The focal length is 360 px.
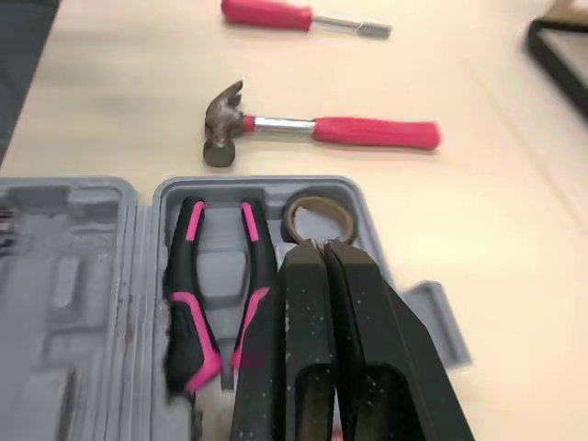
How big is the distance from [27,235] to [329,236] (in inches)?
6.23

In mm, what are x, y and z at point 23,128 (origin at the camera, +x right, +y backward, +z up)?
(-175, -227, 61)

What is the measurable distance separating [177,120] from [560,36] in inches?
17.04

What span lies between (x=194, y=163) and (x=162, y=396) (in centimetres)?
14.0

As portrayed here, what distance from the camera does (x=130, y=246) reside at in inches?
6.82

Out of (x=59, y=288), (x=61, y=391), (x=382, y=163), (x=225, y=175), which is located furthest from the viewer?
(x=382, y=163)

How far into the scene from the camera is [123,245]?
0.567 feet

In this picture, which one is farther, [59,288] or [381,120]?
[381,120]

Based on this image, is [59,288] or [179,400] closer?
[179,400]

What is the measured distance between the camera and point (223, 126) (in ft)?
0.787

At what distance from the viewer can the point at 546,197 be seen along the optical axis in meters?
0.274

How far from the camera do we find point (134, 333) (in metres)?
0.153

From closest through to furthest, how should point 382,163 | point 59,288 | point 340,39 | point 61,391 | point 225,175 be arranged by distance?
point 61,391 < point 59,288 < point 225,175 < point 382,163 < point 340,39

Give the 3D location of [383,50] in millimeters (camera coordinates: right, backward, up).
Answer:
(87, -353, 171)

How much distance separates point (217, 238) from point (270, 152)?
0.081 m

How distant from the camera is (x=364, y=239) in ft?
0.664

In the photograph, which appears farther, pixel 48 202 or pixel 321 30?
pixel 321 30

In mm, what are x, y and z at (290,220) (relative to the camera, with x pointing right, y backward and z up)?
(-3, -206, 2)

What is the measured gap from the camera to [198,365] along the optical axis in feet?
0.486

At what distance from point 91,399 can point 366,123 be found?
0.227 meters

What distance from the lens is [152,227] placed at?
0.601 ft

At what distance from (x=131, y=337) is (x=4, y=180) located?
11.1cm

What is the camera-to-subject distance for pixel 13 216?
183 millimetres
